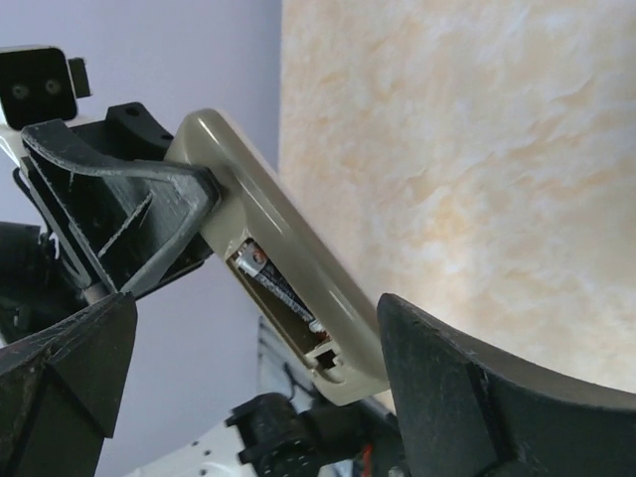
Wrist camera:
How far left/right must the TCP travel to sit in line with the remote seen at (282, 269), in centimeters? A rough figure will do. Right: 1 centimeter.
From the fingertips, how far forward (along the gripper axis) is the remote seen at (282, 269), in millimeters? Around 17 millimeters.
